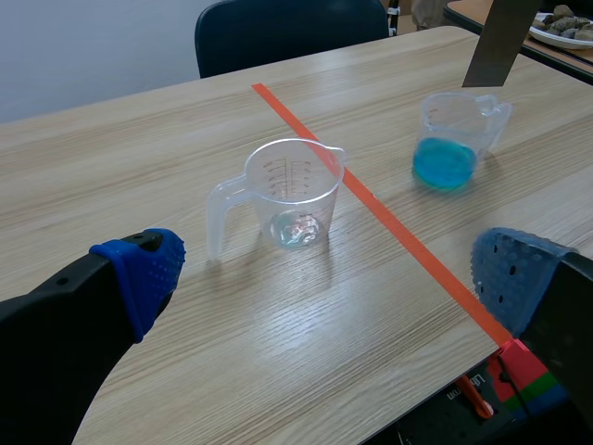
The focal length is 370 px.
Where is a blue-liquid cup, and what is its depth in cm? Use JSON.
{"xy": [441, 169], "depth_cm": 43.9}
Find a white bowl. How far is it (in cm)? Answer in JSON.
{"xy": [542, 36], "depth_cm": 74.8}
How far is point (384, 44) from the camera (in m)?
0.766
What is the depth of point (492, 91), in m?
0.634
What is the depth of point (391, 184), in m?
0.466
